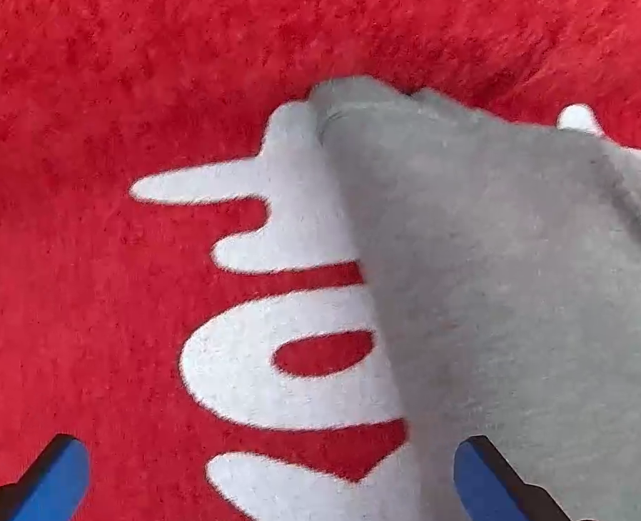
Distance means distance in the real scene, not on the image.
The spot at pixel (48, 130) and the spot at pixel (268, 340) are 15.2 centimetres apart.
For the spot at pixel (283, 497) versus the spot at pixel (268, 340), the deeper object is the spot at pixel (268, 340).
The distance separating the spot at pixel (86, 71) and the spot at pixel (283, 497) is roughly 20.2 centimetres.
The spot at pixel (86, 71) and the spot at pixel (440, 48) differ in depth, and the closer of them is the spot at pixel (86, 71).
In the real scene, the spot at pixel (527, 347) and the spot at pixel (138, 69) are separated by 19.5 centimetres, point to point.
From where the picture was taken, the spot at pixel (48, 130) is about 18.2 centimetres away.
